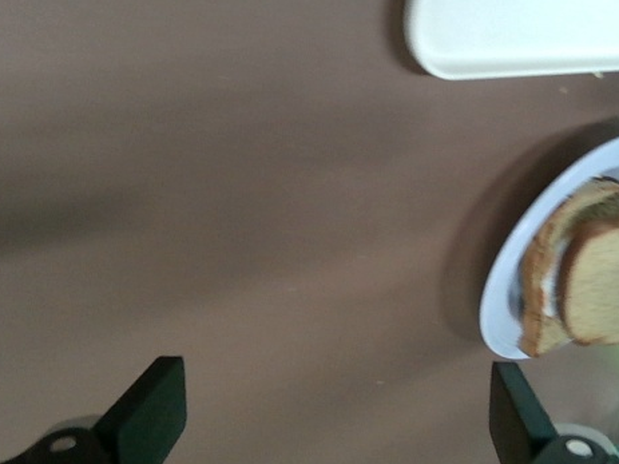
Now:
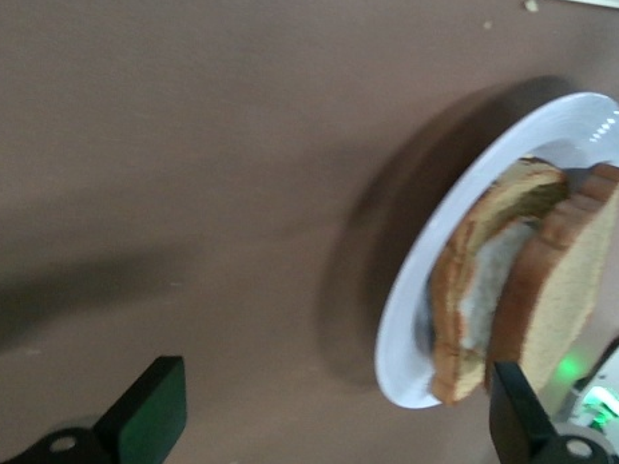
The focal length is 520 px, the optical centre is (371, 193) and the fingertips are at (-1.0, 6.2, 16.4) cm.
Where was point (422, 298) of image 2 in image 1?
[514, 279]
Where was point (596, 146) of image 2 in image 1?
out of view
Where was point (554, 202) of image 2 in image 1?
out of view
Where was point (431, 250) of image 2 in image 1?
[520, 244]
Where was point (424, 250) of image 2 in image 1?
[516, 243]
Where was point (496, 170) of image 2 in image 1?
[571, 187]
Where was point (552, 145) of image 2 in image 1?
[618, 168]
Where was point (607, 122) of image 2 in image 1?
out of view
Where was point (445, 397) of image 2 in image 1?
[530, 352]
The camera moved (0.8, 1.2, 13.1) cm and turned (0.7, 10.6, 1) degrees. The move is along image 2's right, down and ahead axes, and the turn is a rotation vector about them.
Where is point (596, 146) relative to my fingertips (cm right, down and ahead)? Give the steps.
Same point in image 1: out of view, so can't triangulate
Depth ≈ 31.3 cm
Right of the camera = (x - centre x) · depth / focal length = (596 - 371) · 31.3 / 520 = 13.5 cm
Down from the camera = (y - centre y) · depth / focal length = (146 - 193) · 31.3 / 520 = -2.8 cm
Offset = (right, down, depth) - fingertips = (13.5, -2.8, 31.3) - (-1.0, 6.2, 16.4) = (14.5, -9.0, 14.9) cm
Between the fingers? no
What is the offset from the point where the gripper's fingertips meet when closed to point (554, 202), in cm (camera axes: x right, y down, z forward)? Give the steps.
Same point in image 1: out of view, so can't triangulate
Depth ≈ 32.5 cm
Right of the camera = (x - centre x) · depth / focal length = (554 - 371) · 32.5 / 520 = 11.4 cm
Down from the camera = (y - centre y) · depth / focal length = (202 - 193) · 32.5 / 520 = 0.6 cm
Offset = (right, down, depth) - fingertips = (11.4, 0.6, 32.5) - (-1.0, 6.2, 16.4) = (12.4, -5.6, 16.1) cm
Between the fingers? no
